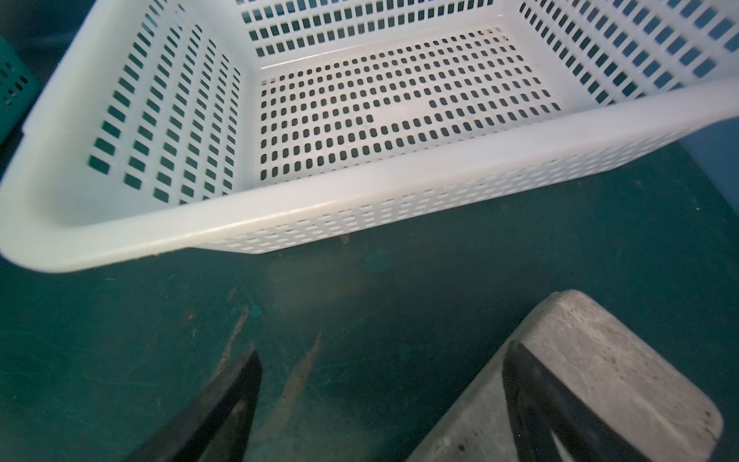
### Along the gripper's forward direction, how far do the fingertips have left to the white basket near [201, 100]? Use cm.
Roughly 13.9 centimeters

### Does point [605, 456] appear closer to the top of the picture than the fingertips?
No

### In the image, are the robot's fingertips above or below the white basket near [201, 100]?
Below

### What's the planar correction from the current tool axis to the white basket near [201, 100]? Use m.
Left by 0.119 meters / up by 0.071 meters

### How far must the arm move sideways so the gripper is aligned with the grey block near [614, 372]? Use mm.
Right by 104 millimeters

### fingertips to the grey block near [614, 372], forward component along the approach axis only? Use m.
Roughly 0.006 meters

